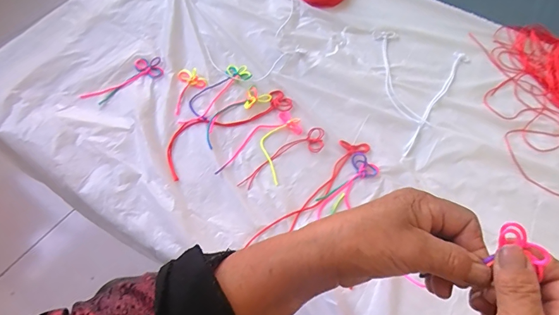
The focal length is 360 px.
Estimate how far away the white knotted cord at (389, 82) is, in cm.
51.9
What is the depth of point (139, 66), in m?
0.510
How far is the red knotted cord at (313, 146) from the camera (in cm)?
46.1
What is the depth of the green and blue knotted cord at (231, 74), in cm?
50.5
